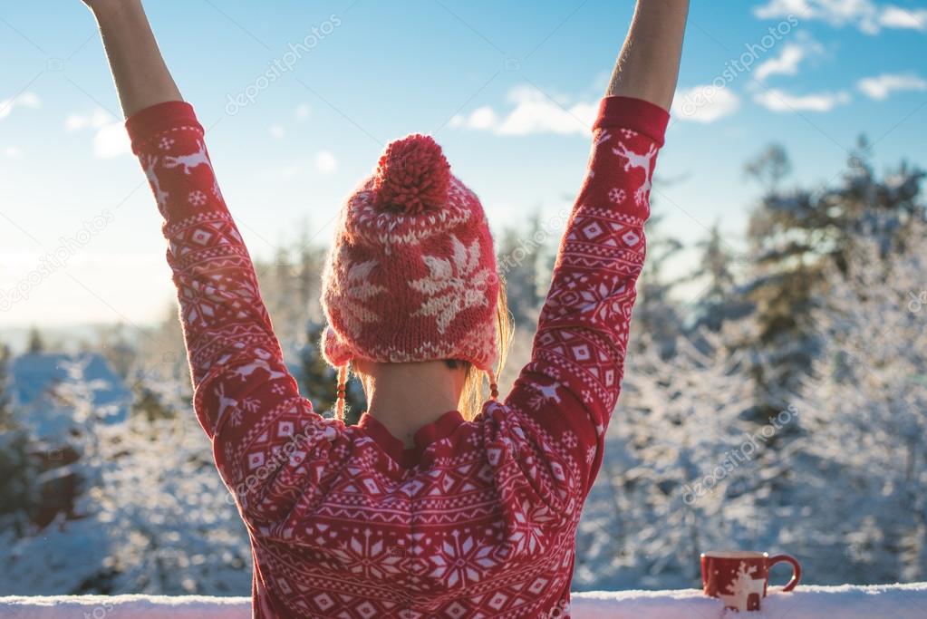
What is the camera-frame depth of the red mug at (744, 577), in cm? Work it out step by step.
Edges: (701, 577), (801, 577)
Real span across the line of sight ≈ 20.4 cm
Span in the image = 801 − 701 = 100 px
Focal length ≈ 830 px
Distance = focal length × real span / span in the image = 830 × 20.4 / 100 = 169.3 cm
